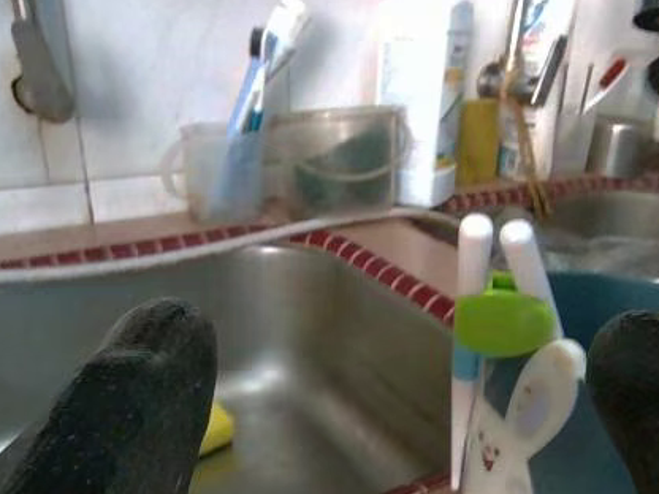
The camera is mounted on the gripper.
Prompt: how far away is the point at (355, 21) from the camera in this shot
No need to be exact. Spell it out.
Response: Sixty-three centimetres.

Prompt: What's the camera depth reading for the point at (346, 117)? No need to be exact. Spell it out.
Response: Fifty-four centimetres.

Prompt: I'm checking: the point at (423, 70) further than 30 centimetres from the camera?
Response: Yes.

Prompt: What's the spatial distance between the point at (355, 21) and the point at (376, 383)? No need to be exact. Spell it out.
Response: Thirty-six centimetres.

